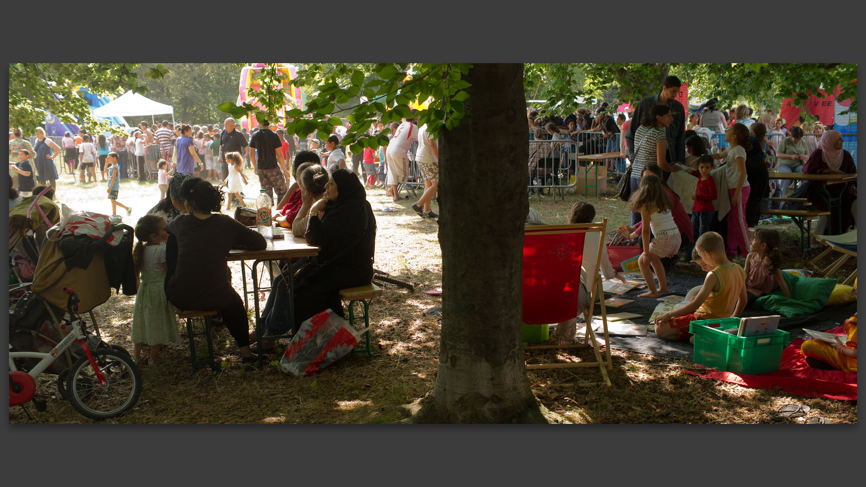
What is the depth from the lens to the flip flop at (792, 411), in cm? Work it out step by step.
Edges: (770, 416), (809, 406)
Actual size parallel to the image plane ≈ 23.4 cm
Apparent size = sqrt((809 - 770)^2 + (416 - 406)^2) = 40 px
Focal length ≈ 630 px
Depth = focal length * actual size / apparent size = 630 * 23.4 / 40 = 368.6 cm
